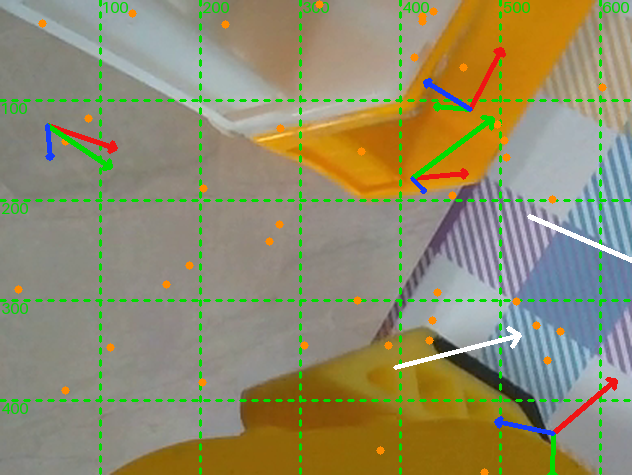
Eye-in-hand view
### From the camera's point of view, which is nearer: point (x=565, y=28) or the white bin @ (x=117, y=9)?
The white bin @ (x=117, y=9).

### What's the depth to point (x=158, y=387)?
35.0 centimetres.

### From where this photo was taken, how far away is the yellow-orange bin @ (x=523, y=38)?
32.1 centimetres.

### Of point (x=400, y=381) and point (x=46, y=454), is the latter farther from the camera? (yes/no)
Yes.

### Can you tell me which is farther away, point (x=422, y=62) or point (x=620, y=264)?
Point (x=620, y=264).

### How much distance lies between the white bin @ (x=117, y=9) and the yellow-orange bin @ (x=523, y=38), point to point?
22.3 centimetres.

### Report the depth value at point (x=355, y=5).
22.3 centimetres.

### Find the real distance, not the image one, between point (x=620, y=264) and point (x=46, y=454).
47.5 centimetres.

